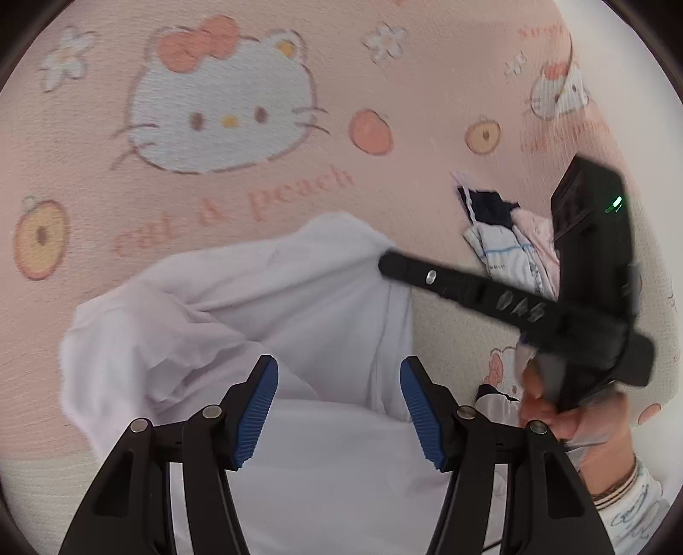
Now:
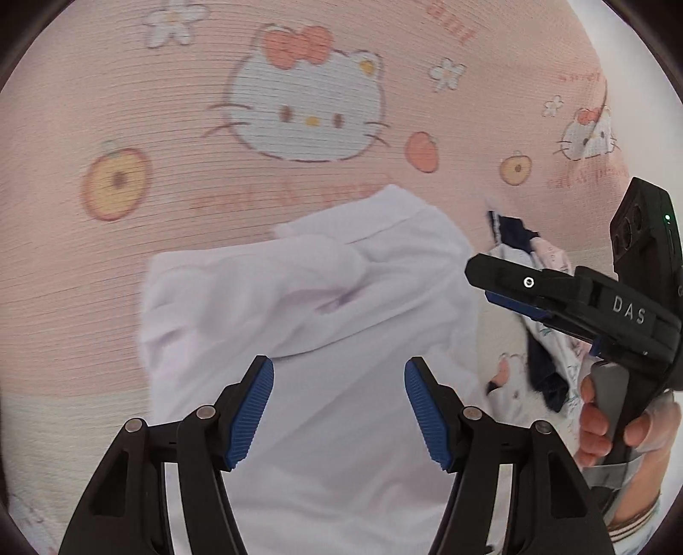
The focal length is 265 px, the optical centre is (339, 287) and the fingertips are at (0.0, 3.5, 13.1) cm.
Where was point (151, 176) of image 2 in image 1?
[69, 225]
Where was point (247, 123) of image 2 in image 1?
[154, 142]
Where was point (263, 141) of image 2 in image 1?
[176, 158]
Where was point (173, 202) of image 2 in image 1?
[93, 247]
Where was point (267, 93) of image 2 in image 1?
[172, 103]
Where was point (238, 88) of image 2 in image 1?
[139, 106]
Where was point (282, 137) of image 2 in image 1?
[197, 148]
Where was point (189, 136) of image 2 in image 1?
[97, 173]
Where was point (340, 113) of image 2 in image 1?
[262, 106]
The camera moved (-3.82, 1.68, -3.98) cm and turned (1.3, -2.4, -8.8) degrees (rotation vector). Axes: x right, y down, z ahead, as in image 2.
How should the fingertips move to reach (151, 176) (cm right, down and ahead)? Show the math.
In image 1: (69, 225)
Lens distortion: too large to triangulate
Depth by eye: about 17.0 cm
Right of the camera: about -16.2 cm
Down from the camera: about -9.6 cm
Offset = (right, down, depth) - fingertips = (-16.2, -9.6, 17.0) - (0.0, 3.5, 13.1) = (-16.2, -13.1, 3.9) cm
If I closed now, would that point be between the fingertips? no
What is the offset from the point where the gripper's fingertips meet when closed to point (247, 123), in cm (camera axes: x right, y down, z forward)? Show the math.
In image 1: (154, 142)
Lens distortion: too large to triangulate
Depth by eye: about 20.4 cm
Right of the camera: about -8.7 cm
Down from the camera: about -15.6 cm
Offset = (right, down, depth) - fingertips = (-8.7, -15.6, 20.4) - (0.0, 3.5, 13.1) = (-8.7, -19.1, 7.3) cm
If I closed now, would that point be between the fingertips? no
